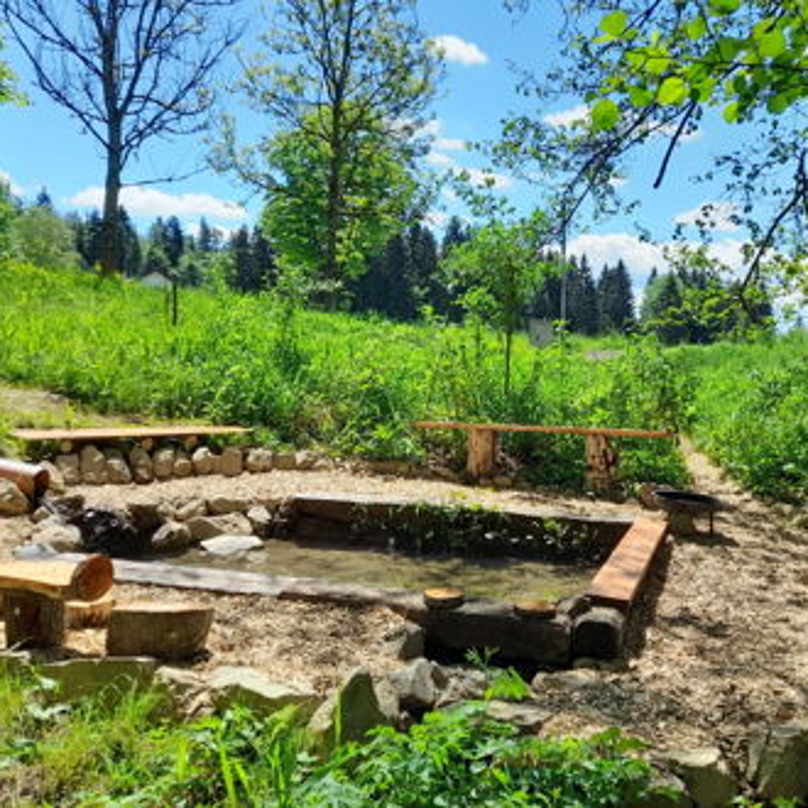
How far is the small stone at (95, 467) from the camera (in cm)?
626.0
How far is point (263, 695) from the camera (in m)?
2.488
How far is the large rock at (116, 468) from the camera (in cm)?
640.2
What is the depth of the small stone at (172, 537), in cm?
543.8
